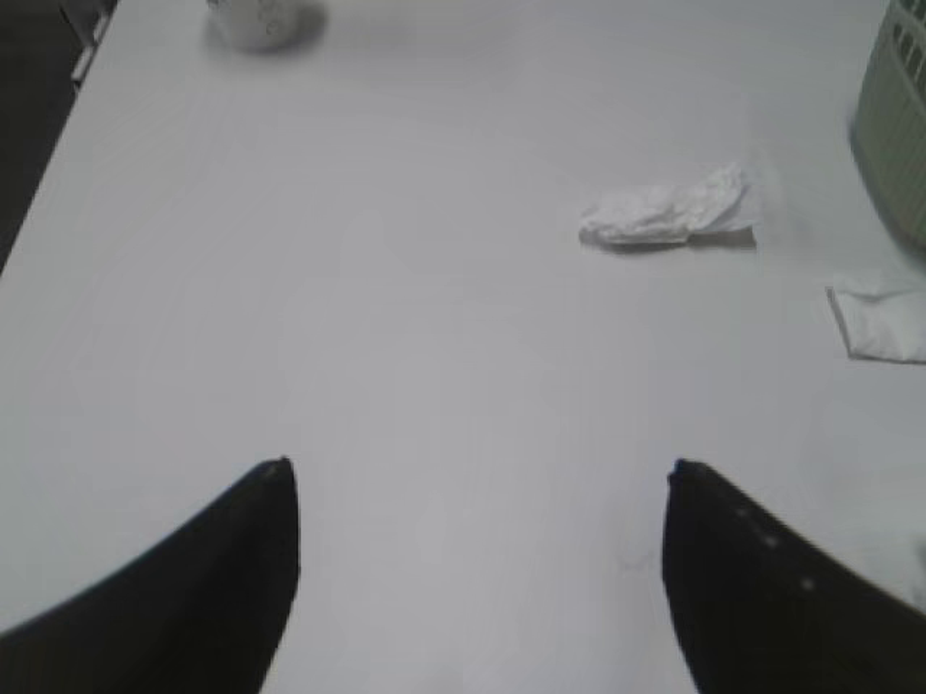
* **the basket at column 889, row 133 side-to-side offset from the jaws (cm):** right 23.7
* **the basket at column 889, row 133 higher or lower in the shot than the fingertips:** higher
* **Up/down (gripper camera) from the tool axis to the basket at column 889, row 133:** up
